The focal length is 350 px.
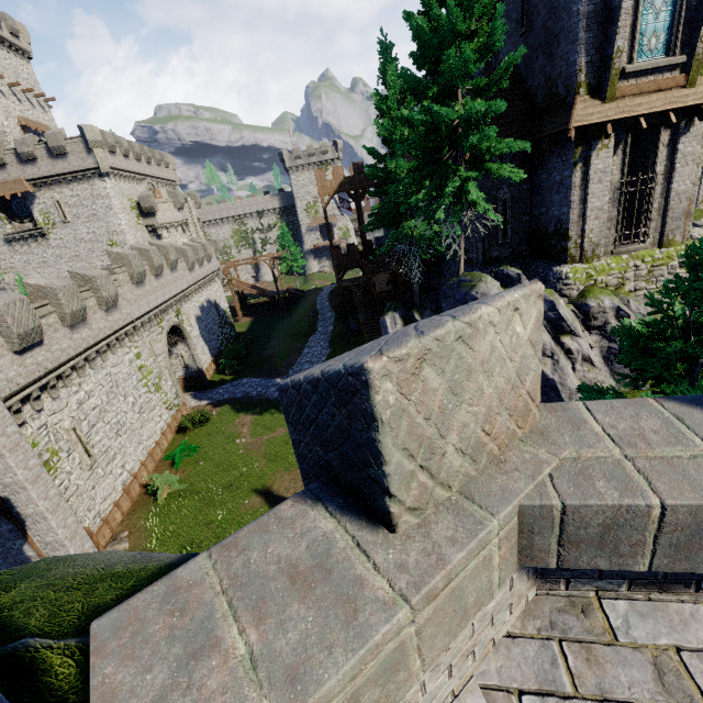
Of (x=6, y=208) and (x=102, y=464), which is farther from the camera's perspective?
(x=6, y=208)

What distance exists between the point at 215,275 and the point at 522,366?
42.2 metres

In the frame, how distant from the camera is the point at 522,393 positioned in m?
2.20

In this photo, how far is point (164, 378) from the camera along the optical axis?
24.9 metres

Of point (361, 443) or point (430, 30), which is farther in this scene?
point (430, 30)

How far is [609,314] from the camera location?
15195 mm

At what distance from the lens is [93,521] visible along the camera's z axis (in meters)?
16.2

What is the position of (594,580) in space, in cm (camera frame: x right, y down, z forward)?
(158, 149, 229)

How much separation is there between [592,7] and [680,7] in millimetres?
3358

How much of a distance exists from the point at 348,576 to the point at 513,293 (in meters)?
1.67

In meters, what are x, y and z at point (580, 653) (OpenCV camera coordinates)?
(1.35, 1.78, 2.07)

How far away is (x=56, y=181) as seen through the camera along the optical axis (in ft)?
118

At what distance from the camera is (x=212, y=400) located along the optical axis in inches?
1128

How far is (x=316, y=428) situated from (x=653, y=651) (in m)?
2.33

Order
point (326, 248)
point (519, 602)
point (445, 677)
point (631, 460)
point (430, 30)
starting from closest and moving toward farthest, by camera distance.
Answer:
point (445, 677), point (631, 460), point (519, 602), point (430, 30), point (326, 248)

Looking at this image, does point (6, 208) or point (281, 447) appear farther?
point (6, 208)

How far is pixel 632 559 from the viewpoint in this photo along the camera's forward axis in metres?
1.90

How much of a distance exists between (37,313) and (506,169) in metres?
19.9

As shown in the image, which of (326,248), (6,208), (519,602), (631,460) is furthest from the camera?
(326,248)

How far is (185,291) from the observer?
99.9 ft

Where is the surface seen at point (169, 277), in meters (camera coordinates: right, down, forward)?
(-14.36, -5.86, 27.77)

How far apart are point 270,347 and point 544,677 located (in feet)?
118

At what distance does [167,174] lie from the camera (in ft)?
167
